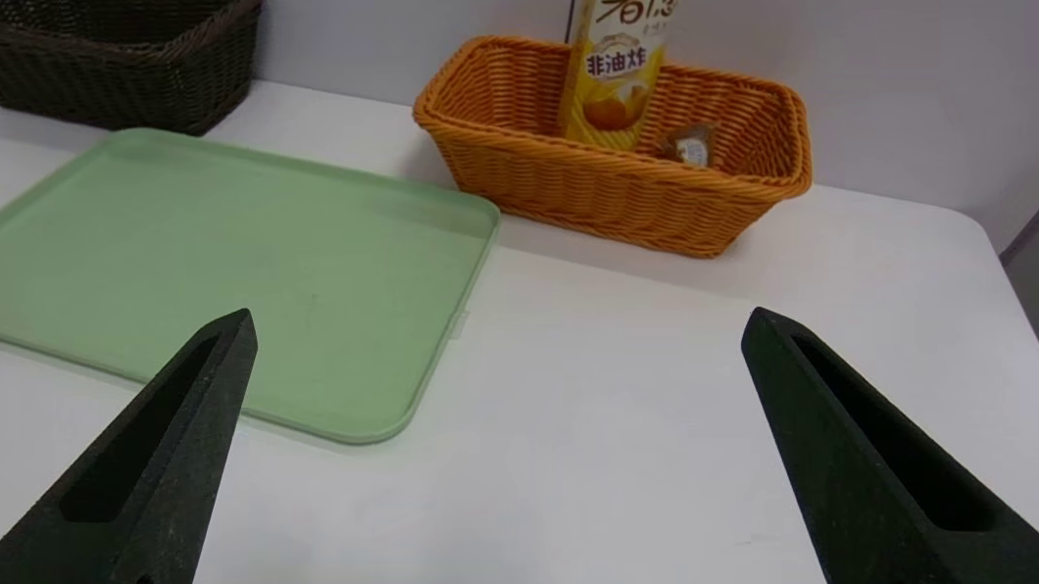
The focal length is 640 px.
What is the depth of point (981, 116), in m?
0.519
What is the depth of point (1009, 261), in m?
0.639
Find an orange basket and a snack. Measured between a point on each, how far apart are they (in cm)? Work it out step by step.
Orange basket: pixel (630, 197), depth ≈ 47.2 cm
Snack: pixel (600, 42), depth ≈ 44.3 cm
Offset across the image ≈ 10.6 cm
Depth offset = 47.2 - 44.3 = 2.9 cm
Distance = √(offset across the image² + depth offset²) = √(10.6² + 2.9²) = 11.0 cm
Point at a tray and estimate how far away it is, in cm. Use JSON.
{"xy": [182, 228], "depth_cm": 50.7}
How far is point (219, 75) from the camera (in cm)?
60.1
